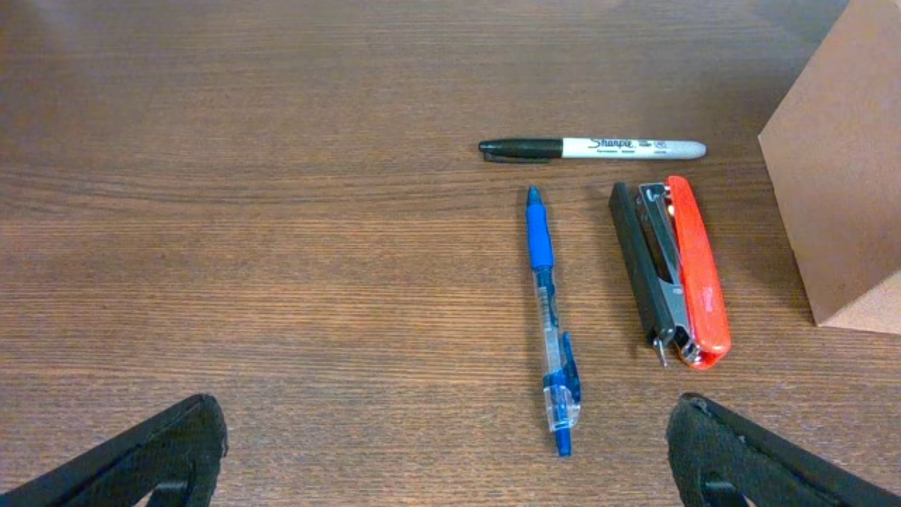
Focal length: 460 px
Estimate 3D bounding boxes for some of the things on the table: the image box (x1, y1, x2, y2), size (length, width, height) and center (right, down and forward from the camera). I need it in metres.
red and black stapler: [610, 176, 731, 369]; [0.099, 0.039, 0.022]; [0.107, 0.008, 0.226] m

